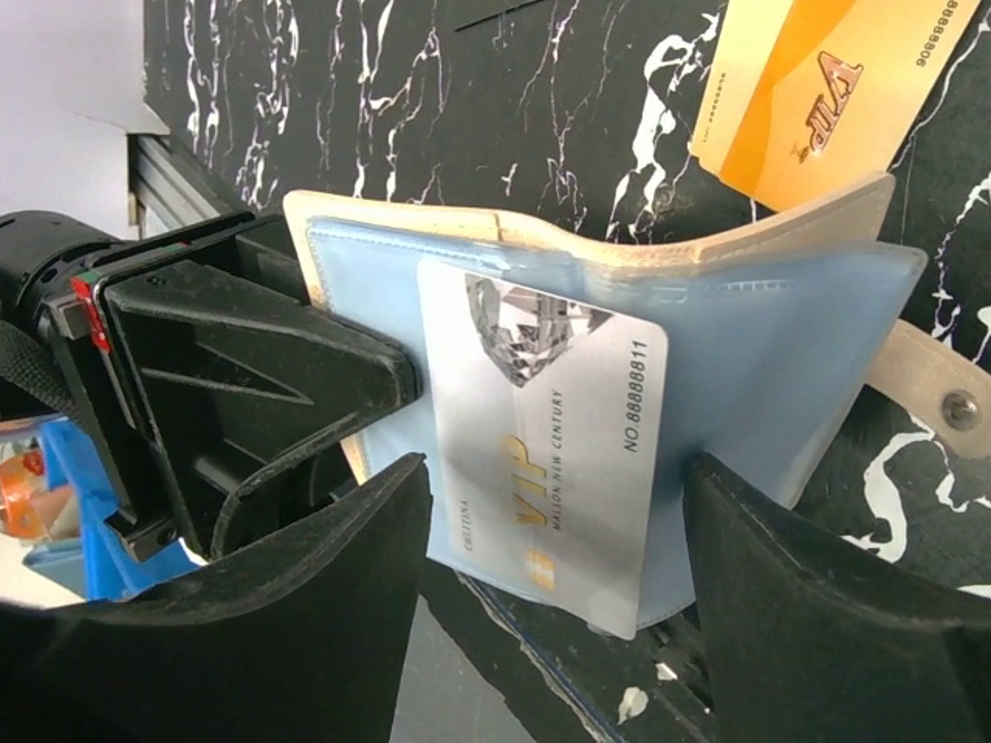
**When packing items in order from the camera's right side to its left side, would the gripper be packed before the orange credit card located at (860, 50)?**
No.

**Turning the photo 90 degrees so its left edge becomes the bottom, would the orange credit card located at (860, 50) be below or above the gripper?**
Above.

